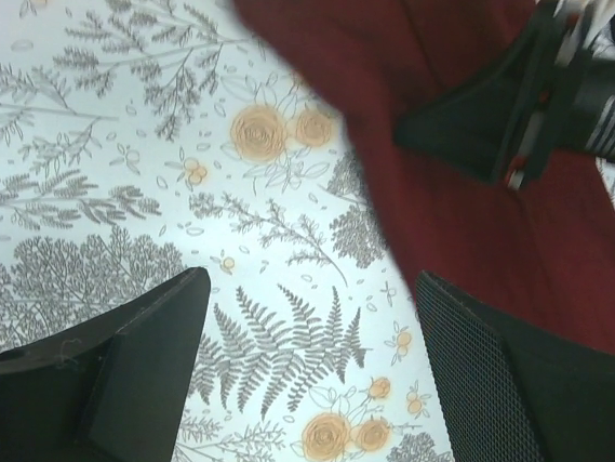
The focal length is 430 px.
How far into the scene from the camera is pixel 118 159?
0.27 metres

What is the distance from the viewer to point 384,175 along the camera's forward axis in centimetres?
31.7

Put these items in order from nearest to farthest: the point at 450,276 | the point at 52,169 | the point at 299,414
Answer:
1. the point at 52,169
2. the point at 299,414
3. the point at 450,276

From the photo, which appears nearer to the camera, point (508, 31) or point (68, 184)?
point (68, 184)

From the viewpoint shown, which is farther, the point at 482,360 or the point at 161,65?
the point at 161,65

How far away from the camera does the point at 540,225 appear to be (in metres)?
0.37

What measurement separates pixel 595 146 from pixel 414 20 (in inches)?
6.31

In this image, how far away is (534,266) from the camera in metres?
0.37

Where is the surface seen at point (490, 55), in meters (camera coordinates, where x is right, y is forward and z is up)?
(0.146, 0.333, 0.140)

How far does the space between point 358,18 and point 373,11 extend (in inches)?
0.51

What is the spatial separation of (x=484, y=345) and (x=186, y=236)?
233 millimetres

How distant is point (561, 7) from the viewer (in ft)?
0.74

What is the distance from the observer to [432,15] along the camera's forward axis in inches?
12.55

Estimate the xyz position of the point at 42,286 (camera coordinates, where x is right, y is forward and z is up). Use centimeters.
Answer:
(-16.6, 26.6, -3.5)

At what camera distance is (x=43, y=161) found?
0.853 feet

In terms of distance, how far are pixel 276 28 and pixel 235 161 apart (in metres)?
0.10

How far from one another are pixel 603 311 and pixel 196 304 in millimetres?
408

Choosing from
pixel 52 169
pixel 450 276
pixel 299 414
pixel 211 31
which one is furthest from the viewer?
pixel 450 276

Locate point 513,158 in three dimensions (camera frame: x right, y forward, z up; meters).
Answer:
(0.127, 0.257, 0.044)

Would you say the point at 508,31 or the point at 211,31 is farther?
the point at 508,31

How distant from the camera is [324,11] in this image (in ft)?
0.97

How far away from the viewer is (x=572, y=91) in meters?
0.21

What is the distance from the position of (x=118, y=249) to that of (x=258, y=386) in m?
0.14
